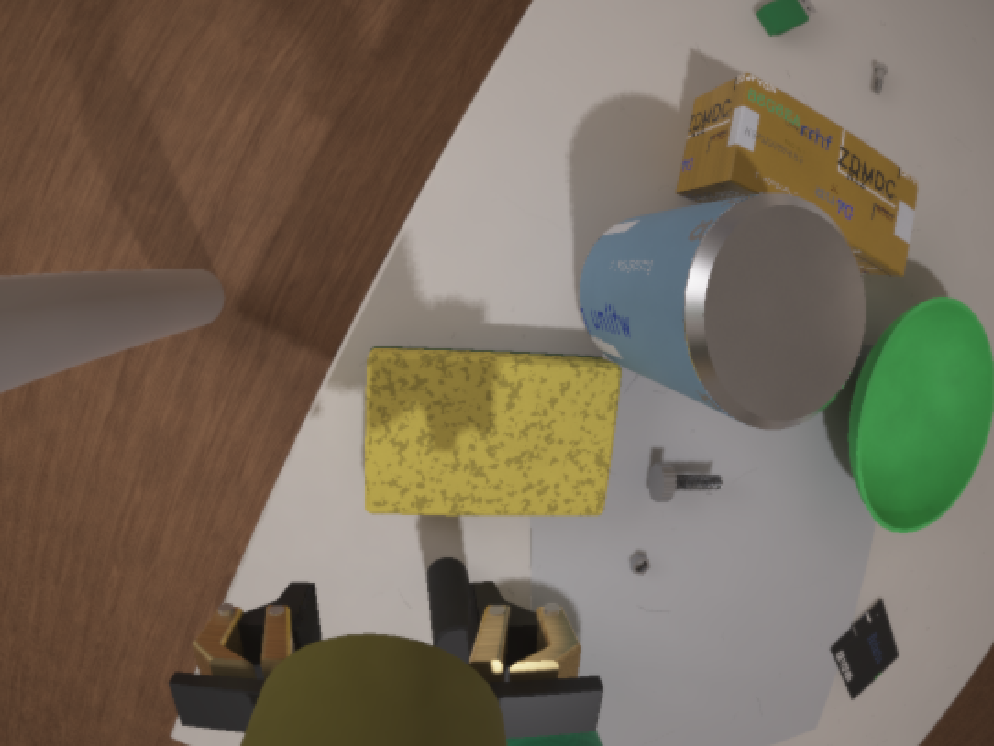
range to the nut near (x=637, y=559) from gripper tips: 16.4 centimeters
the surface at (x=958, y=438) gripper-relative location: Right 35.3 centimeters, up 2.7 centimeters, forward 10.2 centimeters
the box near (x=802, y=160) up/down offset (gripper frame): Up 16.2 centimeters
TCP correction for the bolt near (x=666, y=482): Right 12.4 centimeters, up 1.0 centimeters
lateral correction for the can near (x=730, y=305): Right
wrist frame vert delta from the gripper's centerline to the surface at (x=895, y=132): Up 21.2 centimeters
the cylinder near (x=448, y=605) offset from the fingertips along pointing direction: 6.0 centimeters
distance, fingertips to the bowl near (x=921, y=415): 34.6 centimeters
